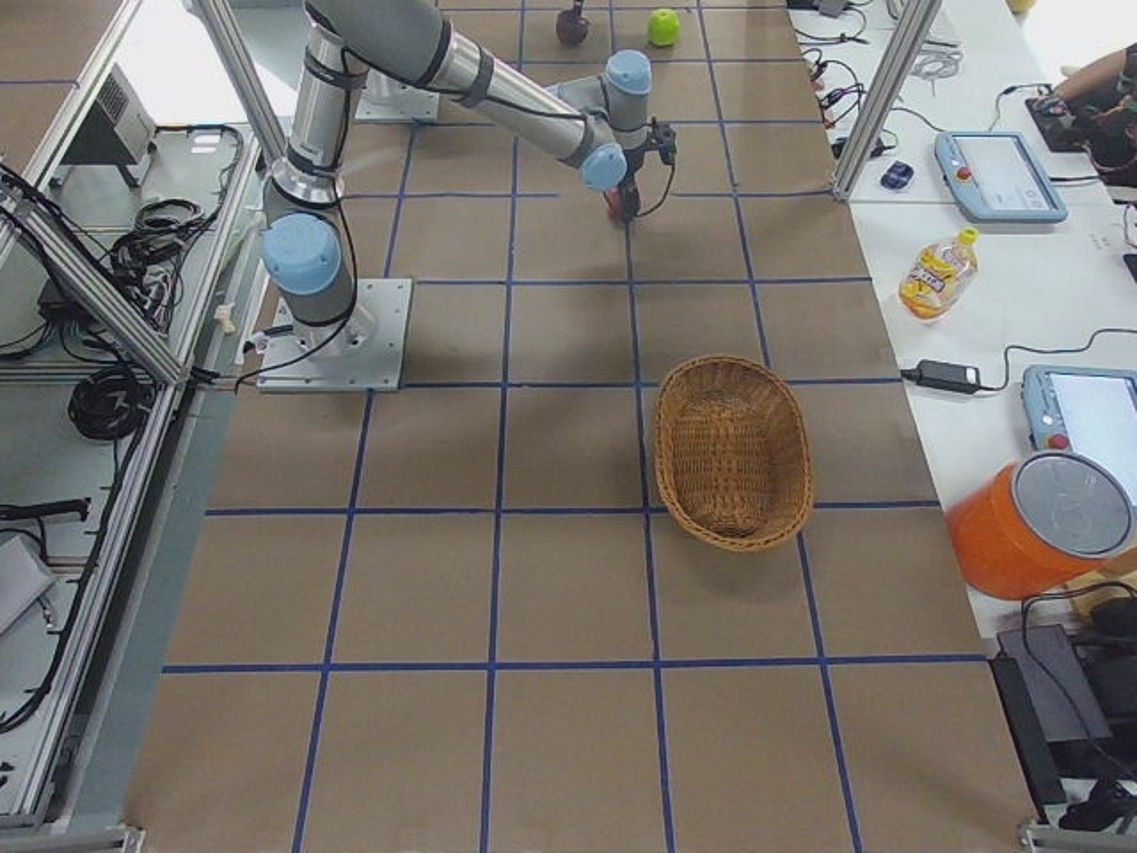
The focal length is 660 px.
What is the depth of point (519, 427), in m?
1.141
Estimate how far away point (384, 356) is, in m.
1.198
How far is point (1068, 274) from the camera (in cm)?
139.7
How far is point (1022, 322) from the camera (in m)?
1.339
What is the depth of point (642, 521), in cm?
105.3
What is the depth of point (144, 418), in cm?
190.0
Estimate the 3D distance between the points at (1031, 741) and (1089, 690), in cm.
11.4
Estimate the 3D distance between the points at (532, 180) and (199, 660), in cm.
110.2
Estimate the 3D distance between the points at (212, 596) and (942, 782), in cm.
106.7
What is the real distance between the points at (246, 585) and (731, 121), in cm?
140.0
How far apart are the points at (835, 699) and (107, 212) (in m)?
2.680
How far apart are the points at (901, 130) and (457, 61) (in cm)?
128.5
